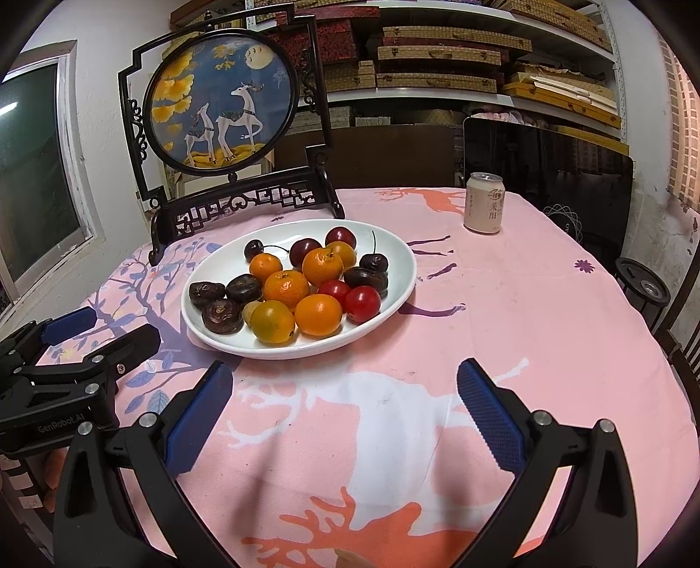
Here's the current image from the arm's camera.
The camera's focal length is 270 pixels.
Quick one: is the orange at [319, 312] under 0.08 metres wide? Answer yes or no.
Yes
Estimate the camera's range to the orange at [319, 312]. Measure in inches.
Estimated at 8.4 inches.
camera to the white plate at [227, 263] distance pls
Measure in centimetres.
Around 33.6 centimetres.
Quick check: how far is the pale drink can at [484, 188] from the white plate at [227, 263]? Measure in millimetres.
That's roughly 386 millimetres.
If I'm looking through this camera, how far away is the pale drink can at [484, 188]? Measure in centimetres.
It's 34.8 centimetres away.
